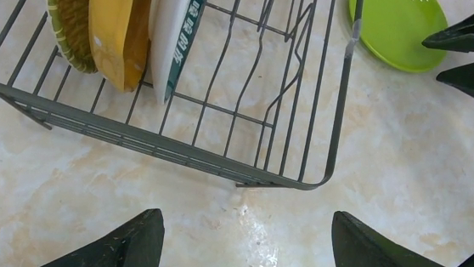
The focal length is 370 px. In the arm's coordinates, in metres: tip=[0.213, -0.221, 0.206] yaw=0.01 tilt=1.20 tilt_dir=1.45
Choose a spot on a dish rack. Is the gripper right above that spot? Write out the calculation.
Dish rack: at (239, 135)
Going straight down, the gripper lands at: (177, 259)
Offset right in the picture ≈ 0.055 m
Offset up in the picture ≈ 0.122 m
Picture right, in the arm's axes = (cos(yaw), sin(yaw)) = (cos(0.01), sin(0.01)) = (1.000, 0.010)
Picture up, in the arm's axes = (-sin(yaw), cos(yaw)) = (-0.010, 1.000)
Move = offset right × picture right + offset up × picture up = 0.055 × (1.000, 0.010) + 0.122 × (-0.010, 1.000) = (0.054, 0.123) m
New position = tip + move = (0.213, -0.221) + (0.054, 0.123) = (0.267, -0.098) m
Distance to move = √(0.054² + 0.123²) = 0.134 m
Lined up (within 0.02 m)? 0.134 ≥ 0.02, so no
